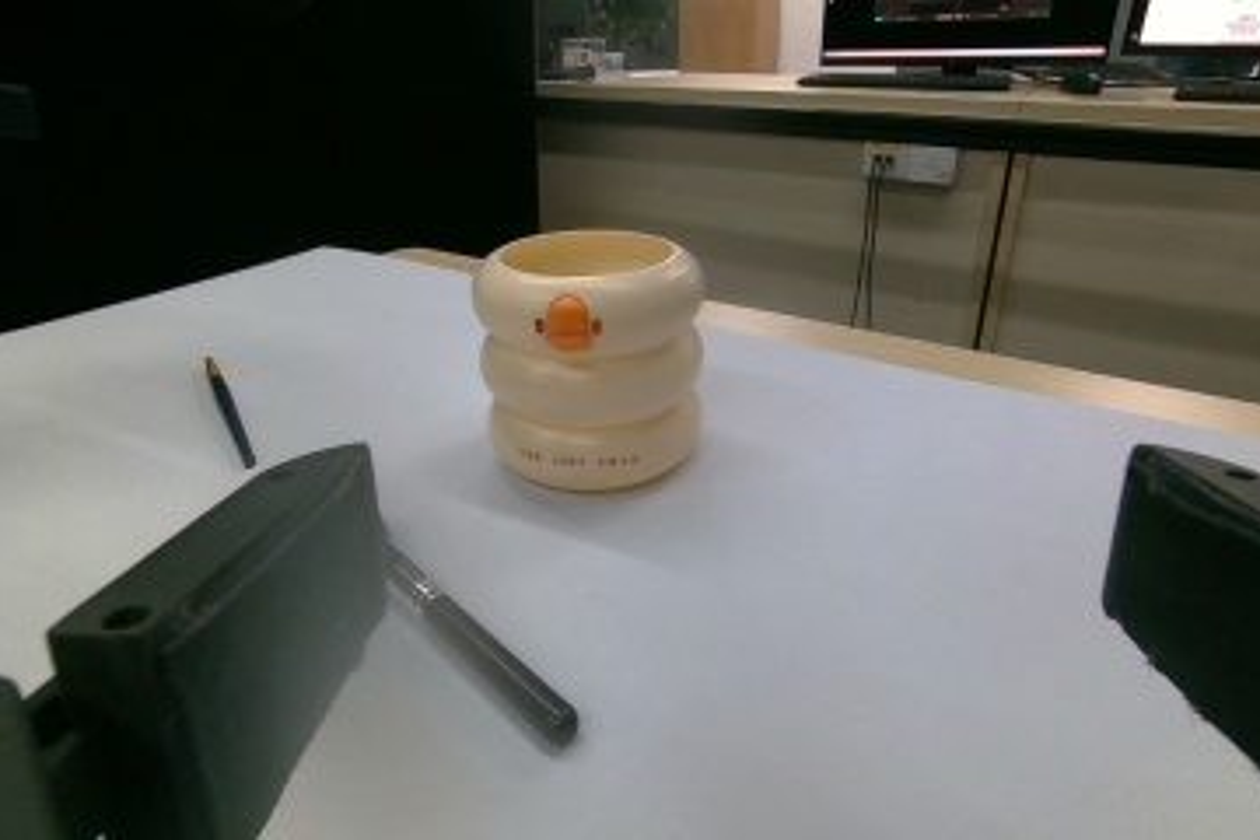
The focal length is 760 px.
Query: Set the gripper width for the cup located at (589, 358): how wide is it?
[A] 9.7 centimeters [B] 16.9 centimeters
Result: A
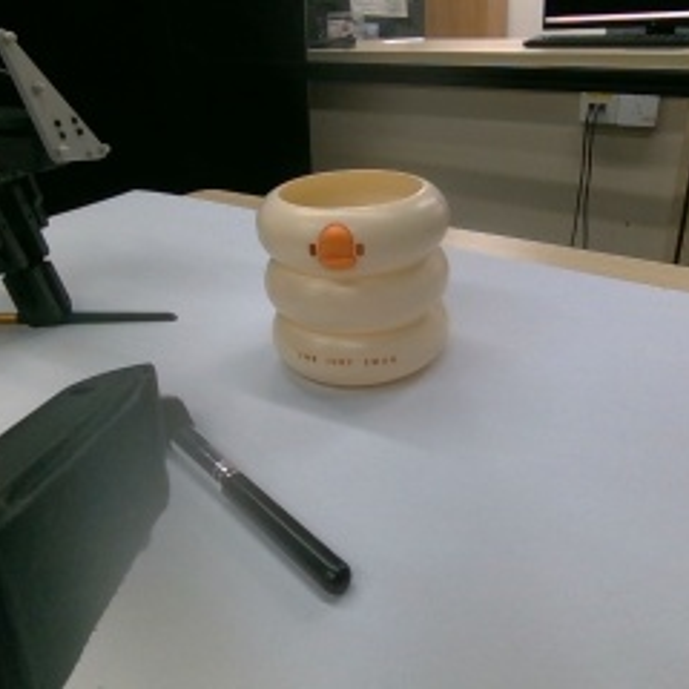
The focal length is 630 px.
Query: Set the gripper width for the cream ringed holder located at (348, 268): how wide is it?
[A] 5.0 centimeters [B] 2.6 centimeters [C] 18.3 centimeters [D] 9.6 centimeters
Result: D
